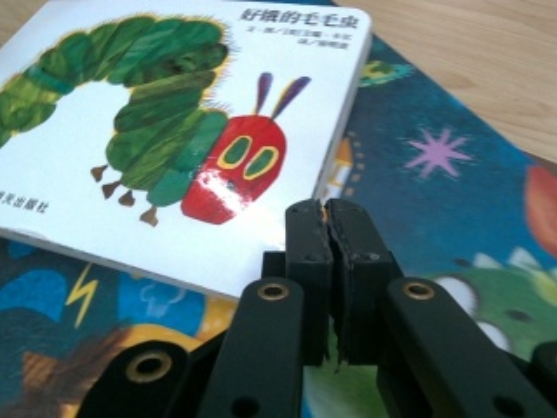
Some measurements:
**Question:** whats closer to the camera the spot at <314, 185> or the spot at <505, 80>
**Answer:** the spot at <314, 185>

**Question:** How far does the camera sit from the spot at <150, 87>? Answer in cm.
**Answer:** 15.5 cm

**Question:** ok so the spot at <35, 35> and the spot at <86, 307>, which one is further away from the camera in this shot
**Answer:** the spot at <35, 35>

**Question:** How far is the spot at <274, 166> from me, looking through this camera? Answer in cm.
**Answer:** 12.3 cm

**Question:** What's the depth of the spot at <342, 230> in this frame? Answer in cm.
**Answer:** 8.3 cm

**Question:** Say how far the spot at <505, 80> is from the spot at <342, 230>. Answer in cm.
**Answer:** 14.1 cm

